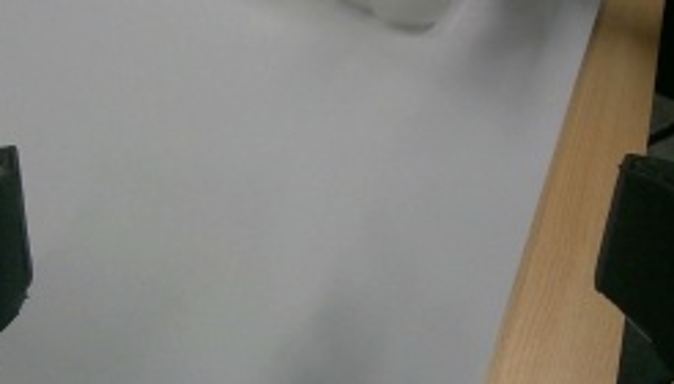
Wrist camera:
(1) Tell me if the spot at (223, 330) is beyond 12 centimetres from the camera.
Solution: Yep
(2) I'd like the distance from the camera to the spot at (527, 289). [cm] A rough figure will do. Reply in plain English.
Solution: The spot at (527, 289) appears at a camera distance of 24 centimetres.
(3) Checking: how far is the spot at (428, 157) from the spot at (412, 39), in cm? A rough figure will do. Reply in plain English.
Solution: The segment joining the spot at (428, 157) and the spot at (412, 39) has a length of 8 centimetres.
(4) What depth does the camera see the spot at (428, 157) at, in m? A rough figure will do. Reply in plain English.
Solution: The spot at (428, 157) appears at a camera distance of 0.25 metres.
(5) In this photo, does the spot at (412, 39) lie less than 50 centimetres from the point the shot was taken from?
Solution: Yep
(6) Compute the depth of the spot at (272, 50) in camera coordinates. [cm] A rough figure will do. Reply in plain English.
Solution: From the viewpoint of this photo, the spot at (272, 50) is 27 centimetres away.
